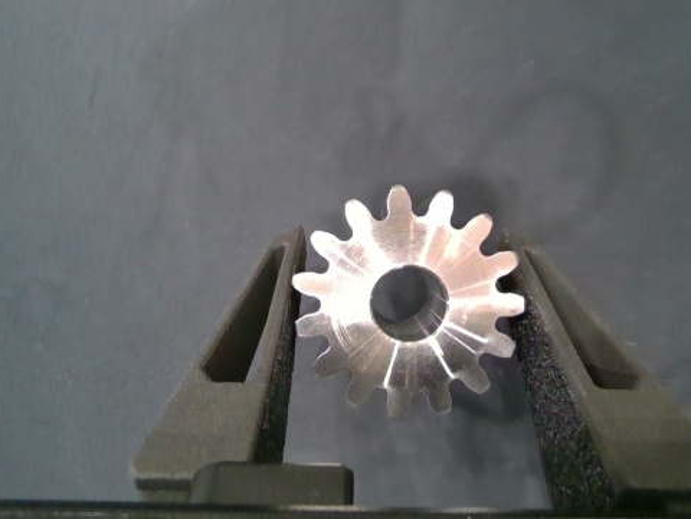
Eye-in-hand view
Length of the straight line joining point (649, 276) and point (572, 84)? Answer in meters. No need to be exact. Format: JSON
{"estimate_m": 0.07}

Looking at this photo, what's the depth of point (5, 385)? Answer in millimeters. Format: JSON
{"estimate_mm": 185}

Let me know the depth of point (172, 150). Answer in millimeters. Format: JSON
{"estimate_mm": 168}

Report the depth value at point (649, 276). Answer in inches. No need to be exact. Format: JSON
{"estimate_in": 6}

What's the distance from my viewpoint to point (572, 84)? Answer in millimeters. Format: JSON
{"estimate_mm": 153}

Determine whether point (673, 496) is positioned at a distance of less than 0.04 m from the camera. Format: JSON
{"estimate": false}

